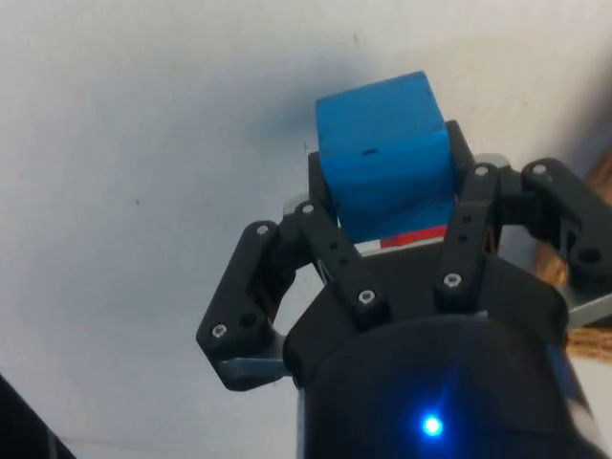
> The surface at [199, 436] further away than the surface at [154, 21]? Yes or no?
yes
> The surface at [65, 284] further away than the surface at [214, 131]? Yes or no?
yes
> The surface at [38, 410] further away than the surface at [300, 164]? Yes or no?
yes
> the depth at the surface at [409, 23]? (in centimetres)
29.8
